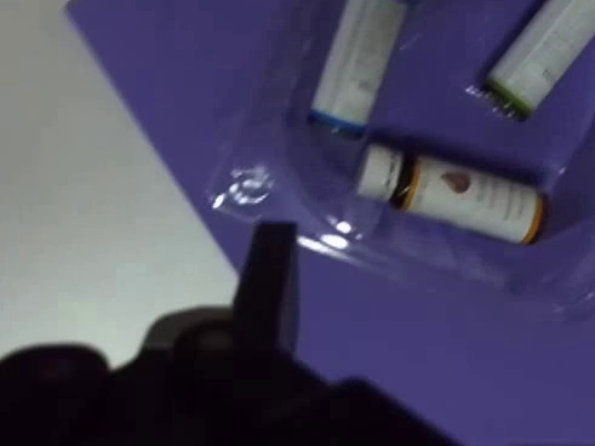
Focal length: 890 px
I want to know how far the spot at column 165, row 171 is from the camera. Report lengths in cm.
Close to 37.6 cm.
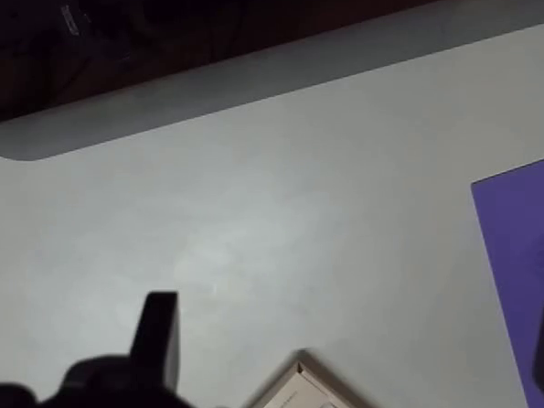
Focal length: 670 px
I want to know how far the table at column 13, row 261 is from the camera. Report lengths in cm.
Close to 53.5 cm.
